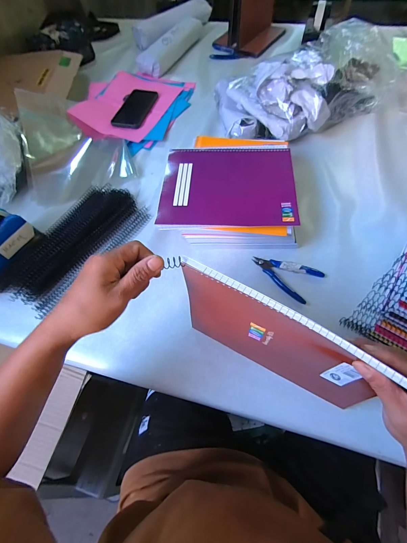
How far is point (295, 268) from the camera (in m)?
0.455
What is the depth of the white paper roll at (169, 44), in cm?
83.3
